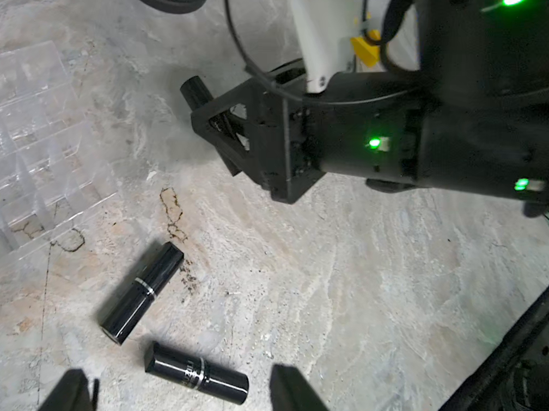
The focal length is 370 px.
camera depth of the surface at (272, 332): 322mm
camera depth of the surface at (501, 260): 540mm
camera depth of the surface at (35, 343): 215mm
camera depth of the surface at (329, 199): 406mm
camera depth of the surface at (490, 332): 484mm
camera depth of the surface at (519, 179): 192mm
